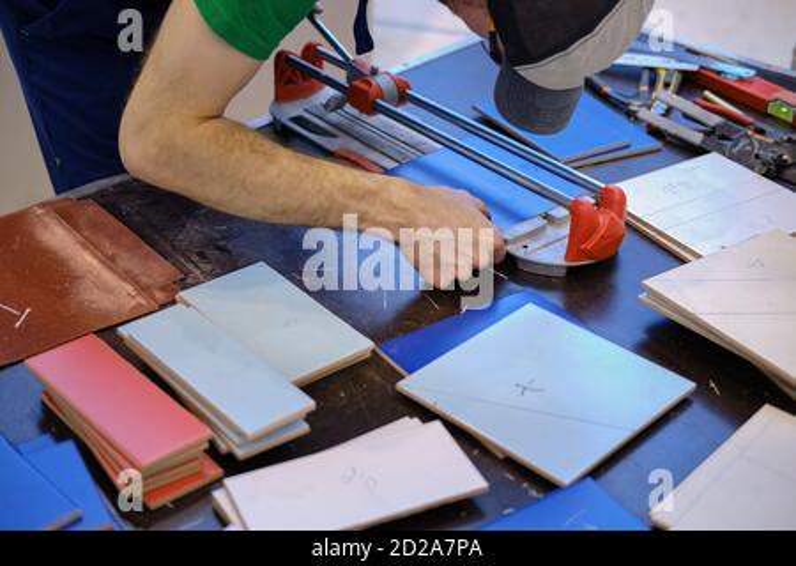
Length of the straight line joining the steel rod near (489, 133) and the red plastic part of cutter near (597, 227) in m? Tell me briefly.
Straight line: 0.22 metres.

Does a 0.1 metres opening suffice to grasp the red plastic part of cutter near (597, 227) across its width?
yes

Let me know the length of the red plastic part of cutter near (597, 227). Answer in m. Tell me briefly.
About 0.09 metres, I think.

